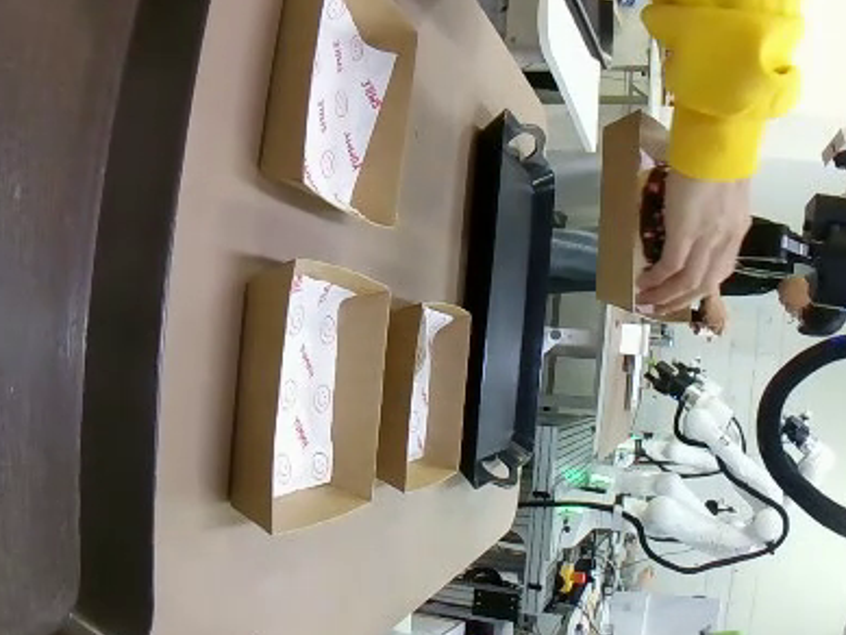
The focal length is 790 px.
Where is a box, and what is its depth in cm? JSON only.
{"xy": [364, 320], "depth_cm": 51.5}
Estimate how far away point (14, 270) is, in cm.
24.0
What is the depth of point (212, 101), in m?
0.344
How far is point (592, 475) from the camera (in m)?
3.135
